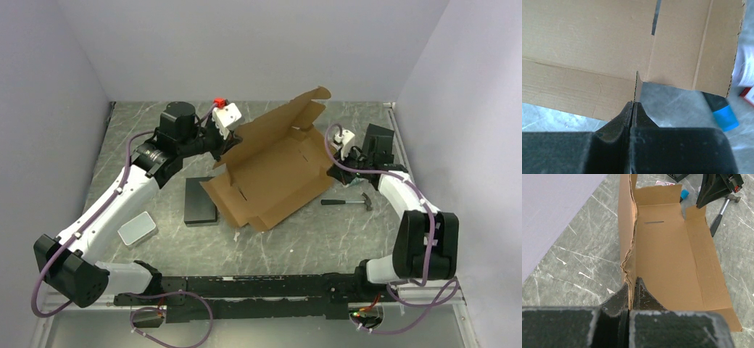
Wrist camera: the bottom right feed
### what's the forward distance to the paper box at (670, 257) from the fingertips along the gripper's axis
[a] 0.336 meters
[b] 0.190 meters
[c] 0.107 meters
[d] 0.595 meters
[b] 0.190 meters

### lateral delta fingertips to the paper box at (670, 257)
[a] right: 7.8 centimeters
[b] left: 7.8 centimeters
[a] right: 7.8 centimeters

